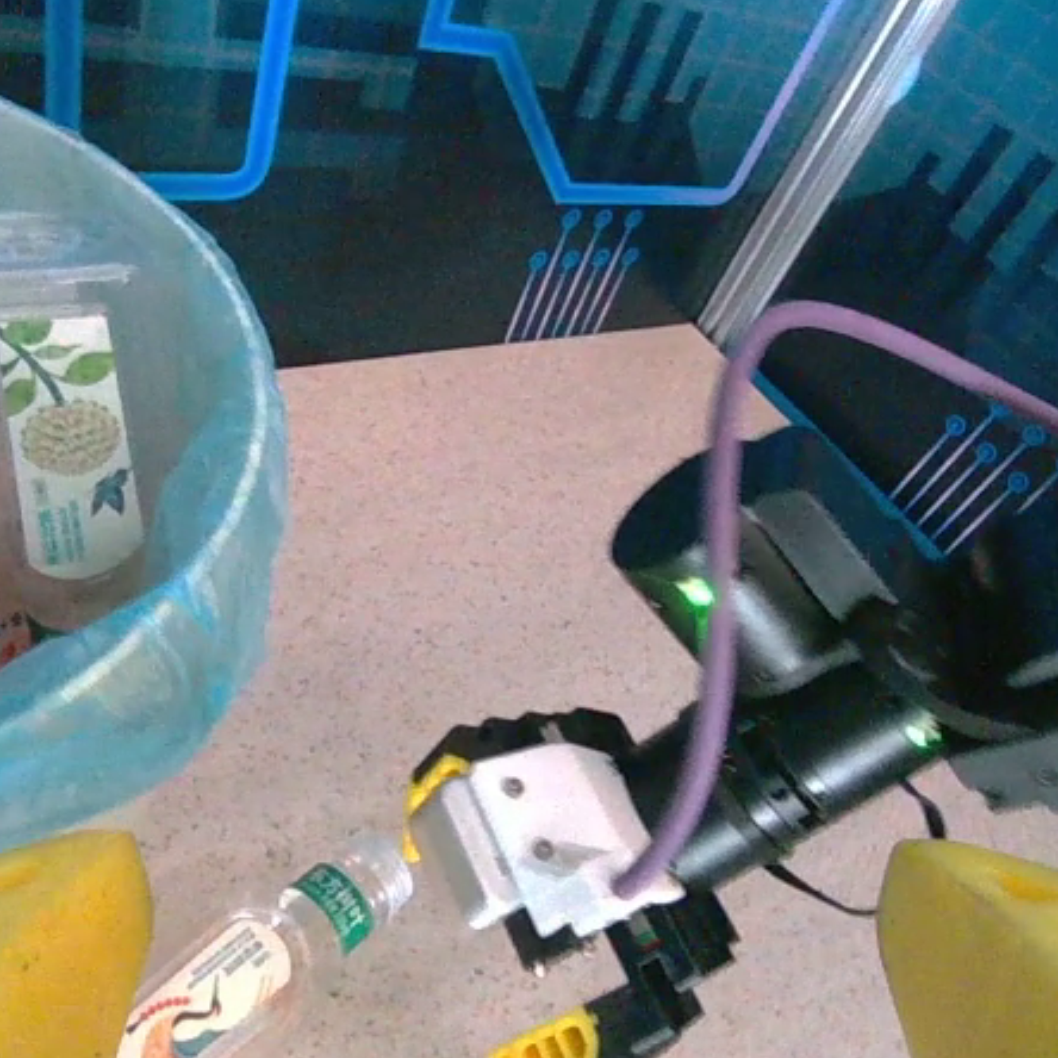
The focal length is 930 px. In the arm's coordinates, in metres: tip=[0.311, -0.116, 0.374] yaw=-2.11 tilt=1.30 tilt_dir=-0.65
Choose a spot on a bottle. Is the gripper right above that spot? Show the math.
Bottle: pixel (220, 1006)
Going straight down, the gripper lands: below the picture
Error right in the picture ≈ -0.009 m
Error up in the picture ≈ 0.087 m
Picture right, in the arm's axes = (cos(yaw), sin(yaw)) = (cos(-2.11), sin(-2.11)) = (-0.513, -0.858)
Picture up, in the arm's axes = (-sin(yaw), cos(yaw)) = (0.858, -0.513)
Move = error right × picture right + error up × picture up = -0.009 × (-0.513, -0.858) + 0.087 × (0.858, -0.513) = (0.079, -0.037) m
Goal = tip + move = (0.311, -0.116) + (0.079, -0.037) = (0.390, -0.153) m
Length of the move = √(0.079² + (-0.037)²) = 0.087 m
Lined up (within 0.02 m)? 0.087 ≥ 0.02, so no
